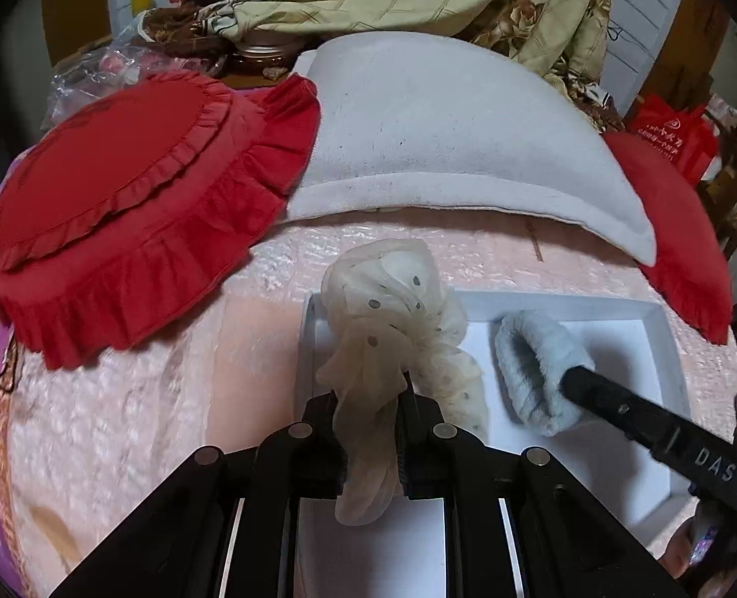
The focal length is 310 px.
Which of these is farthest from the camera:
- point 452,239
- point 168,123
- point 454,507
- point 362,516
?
point 452,239

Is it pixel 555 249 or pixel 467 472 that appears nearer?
pixel 467 472

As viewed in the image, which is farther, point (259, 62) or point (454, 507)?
point (259, 62)

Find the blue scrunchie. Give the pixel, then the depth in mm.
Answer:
(533, 364), 159 mm

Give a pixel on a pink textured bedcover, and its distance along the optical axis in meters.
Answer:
(142,399), 0.143 meters

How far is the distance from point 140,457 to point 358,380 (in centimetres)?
15.1

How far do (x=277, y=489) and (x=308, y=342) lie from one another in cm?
11.1

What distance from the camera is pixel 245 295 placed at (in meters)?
0.174

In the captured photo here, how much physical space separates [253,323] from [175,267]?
0.056 meters

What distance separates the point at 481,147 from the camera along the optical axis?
18.5cm

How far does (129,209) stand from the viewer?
12.7cm

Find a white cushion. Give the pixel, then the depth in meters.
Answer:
(450, 141), 0.184 meters

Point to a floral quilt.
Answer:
[375, 6]

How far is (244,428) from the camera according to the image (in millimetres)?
144

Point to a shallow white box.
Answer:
(663, 334)

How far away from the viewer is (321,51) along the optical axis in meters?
0.241

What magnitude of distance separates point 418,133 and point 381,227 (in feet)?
0.254

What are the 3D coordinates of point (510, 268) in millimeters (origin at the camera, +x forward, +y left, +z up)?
(227, -114, 25)

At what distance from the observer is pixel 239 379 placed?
0.154 metres

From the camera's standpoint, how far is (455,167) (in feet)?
0.625

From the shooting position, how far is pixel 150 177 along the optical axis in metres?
0.133

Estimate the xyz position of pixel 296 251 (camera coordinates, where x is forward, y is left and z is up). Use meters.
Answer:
(0.199, 0.048, 0.032)
